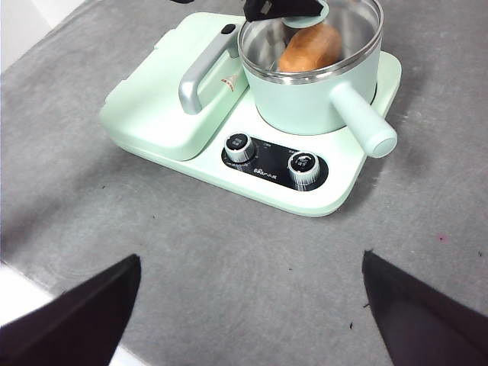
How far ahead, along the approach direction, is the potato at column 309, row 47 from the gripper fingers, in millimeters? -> 292
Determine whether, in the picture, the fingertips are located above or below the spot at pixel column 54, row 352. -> above
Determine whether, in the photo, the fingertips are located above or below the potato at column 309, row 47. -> below
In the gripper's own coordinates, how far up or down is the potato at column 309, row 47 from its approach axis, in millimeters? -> up by 73
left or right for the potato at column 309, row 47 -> right
